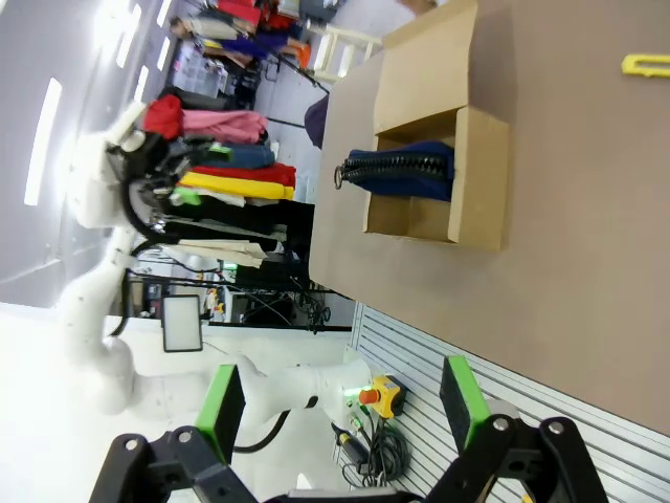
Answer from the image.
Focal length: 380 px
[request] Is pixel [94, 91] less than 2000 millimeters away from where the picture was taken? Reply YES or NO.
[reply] NO
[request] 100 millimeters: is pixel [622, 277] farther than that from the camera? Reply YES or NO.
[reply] YES
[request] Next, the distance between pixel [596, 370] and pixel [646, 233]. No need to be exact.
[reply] Straight-line distance, pixel [596, 370] to pixel [646, 233]: 157 millimeters.
